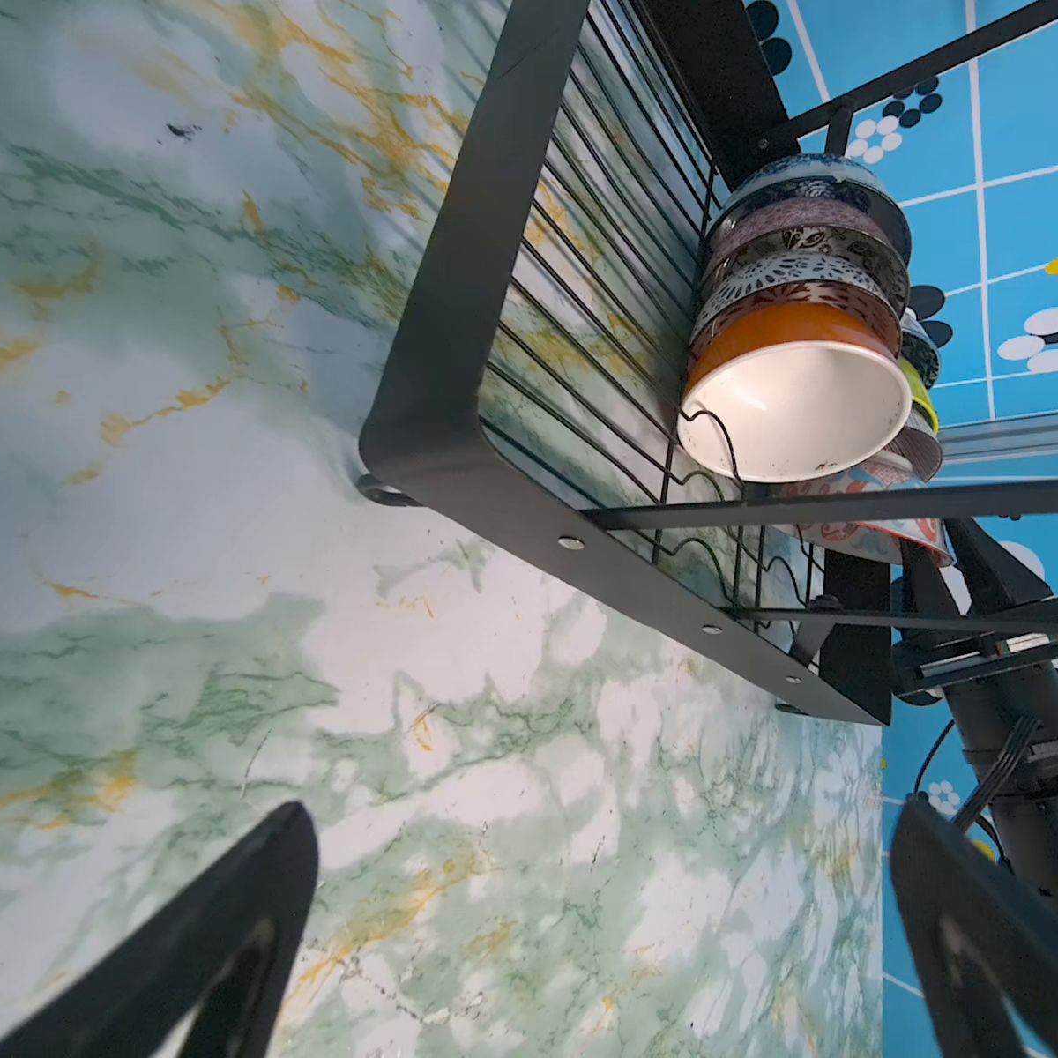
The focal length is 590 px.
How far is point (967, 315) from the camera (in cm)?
59.8
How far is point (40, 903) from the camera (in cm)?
12.4
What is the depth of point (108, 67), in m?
0.143
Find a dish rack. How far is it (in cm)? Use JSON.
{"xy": [473, 428], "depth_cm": 13.7}
